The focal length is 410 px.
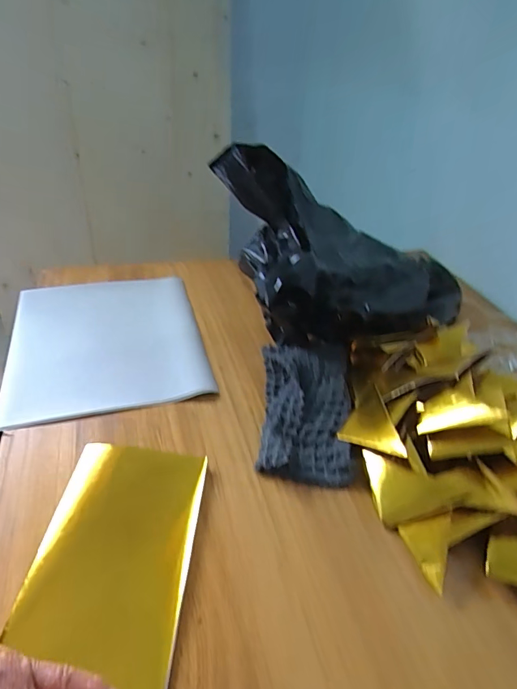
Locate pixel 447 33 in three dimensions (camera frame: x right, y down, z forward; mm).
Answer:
(443, -730, 965)

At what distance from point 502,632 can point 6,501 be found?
0.377 m

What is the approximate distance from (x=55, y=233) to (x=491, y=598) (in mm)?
1172

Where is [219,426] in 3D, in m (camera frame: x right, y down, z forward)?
(-0.039, 0.081, 0.406)

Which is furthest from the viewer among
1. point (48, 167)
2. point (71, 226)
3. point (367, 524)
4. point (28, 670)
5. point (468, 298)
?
point (71, 226)

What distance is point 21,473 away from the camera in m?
0.348

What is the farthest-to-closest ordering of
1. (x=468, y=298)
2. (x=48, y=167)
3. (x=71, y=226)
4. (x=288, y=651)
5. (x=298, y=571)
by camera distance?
(x=71, y=226) > (x=48, y=167) > (x=468, y=298) > (x=298, y=571) > (x=288, y=651)

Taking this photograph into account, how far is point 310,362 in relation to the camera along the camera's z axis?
0.478 meters

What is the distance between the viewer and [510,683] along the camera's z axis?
0.261m

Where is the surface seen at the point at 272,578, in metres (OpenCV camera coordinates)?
(0.011, 0.173, 0.304)

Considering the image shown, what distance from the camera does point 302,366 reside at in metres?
0.474

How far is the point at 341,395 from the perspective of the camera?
427 millimetres

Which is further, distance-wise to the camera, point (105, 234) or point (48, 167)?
point (105, 234)

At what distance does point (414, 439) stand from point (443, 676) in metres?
0.169

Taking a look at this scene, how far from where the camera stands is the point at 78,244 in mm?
1128

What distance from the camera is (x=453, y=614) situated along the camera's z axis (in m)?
0.291

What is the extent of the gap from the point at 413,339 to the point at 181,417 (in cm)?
26.2

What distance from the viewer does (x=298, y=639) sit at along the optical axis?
10.79 inches

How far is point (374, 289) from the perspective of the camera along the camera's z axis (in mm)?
493

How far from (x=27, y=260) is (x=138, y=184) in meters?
0.384

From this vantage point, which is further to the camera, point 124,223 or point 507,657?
point 124,223

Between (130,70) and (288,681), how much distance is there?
1009 millimetres
